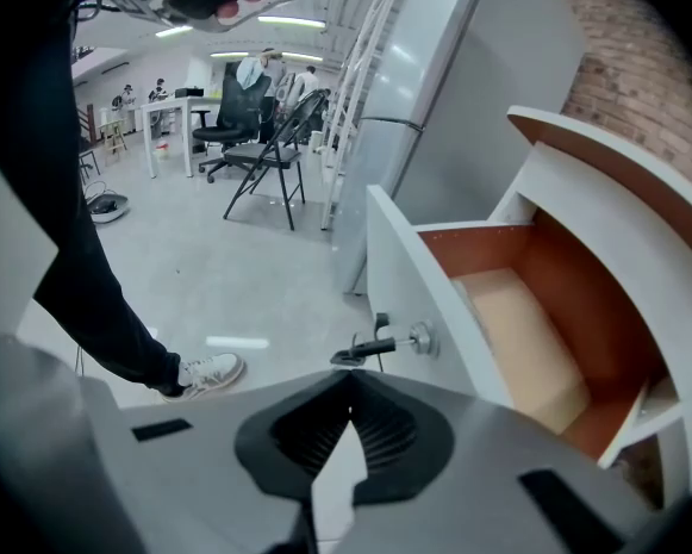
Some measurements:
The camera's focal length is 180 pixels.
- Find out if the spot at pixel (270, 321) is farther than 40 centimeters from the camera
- yes
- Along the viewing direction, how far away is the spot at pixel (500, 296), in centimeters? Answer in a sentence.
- The camera's distance to the spot at pixel (500, 296) comes out to 22.9 centimeters.
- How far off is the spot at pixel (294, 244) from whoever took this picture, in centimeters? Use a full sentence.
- From where the picture was taken, the spot at pixel (294, 244) is about 99.3 centimeters away.
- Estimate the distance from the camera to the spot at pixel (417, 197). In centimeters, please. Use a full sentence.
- The depth at the spot at pixel (417, 197) is 50.0 centimeters.
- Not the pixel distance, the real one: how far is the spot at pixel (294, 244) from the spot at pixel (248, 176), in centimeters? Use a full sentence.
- The segment joining the spot at pixel (294, 244) and the spot at pixel (248, 176) has a length of 46.4 centimeters.
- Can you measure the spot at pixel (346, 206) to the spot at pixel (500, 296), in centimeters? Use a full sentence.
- Measured in 3D, the distance from the spot at pixel (346, 206) to the spot at pixel (500, 296) is 72.5 centimeters.
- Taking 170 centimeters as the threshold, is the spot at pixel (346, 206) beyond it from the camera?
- no
